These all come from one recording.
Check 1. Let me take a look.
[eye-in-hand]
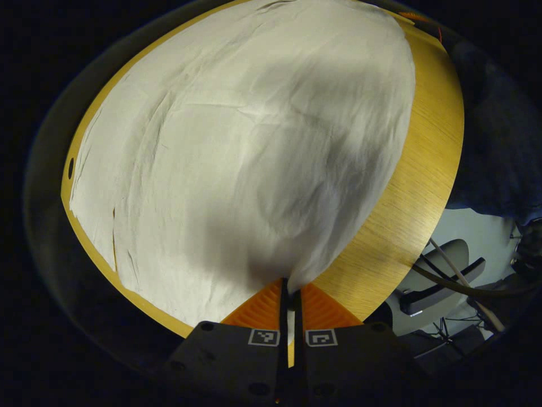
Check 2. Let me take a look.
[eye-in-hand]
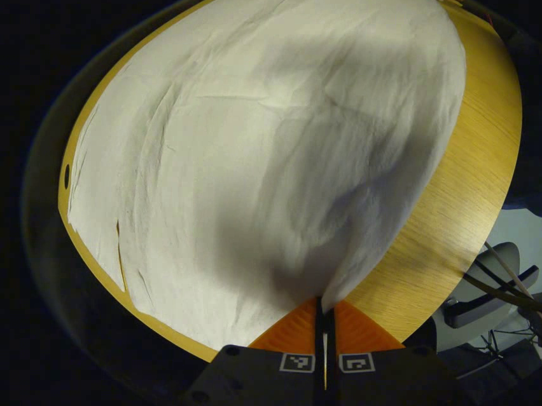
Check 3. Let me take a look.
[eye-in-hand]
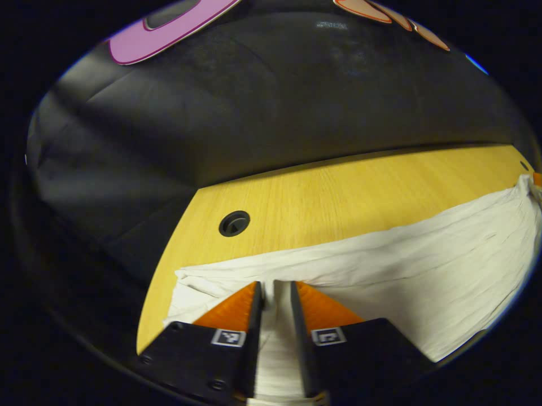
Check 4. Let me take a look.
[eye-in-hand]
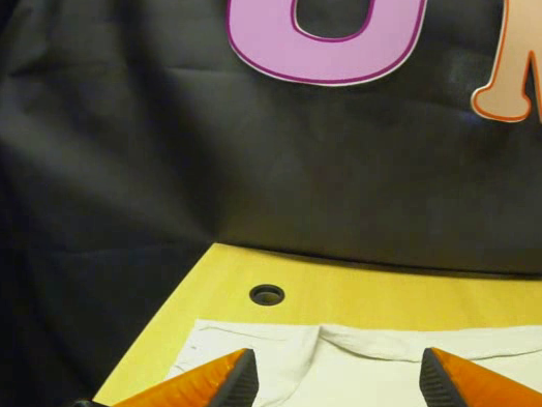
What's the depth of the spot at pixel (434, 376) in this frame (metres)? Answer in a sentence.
I'd estimate 0.104 metres.
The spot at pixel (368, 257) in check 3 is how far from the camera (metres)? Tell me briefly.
0.125 metres or so.
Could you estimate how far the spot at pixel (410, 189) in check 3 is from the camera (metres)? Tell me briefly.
Maybe 0.171 metres.
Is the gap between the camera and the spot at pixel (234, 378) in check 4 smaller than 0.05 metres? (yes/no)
No
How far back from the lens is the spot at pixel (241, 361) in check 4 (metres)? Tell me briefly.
Maybe 0.126 metres.
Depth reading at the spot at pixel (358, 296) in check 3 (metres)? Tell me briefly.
Maybe 0.106 metres.
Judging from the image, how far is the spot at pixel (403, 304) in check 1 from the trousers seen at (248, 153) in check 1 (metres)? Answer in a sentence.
I'd say 0.300 metres.
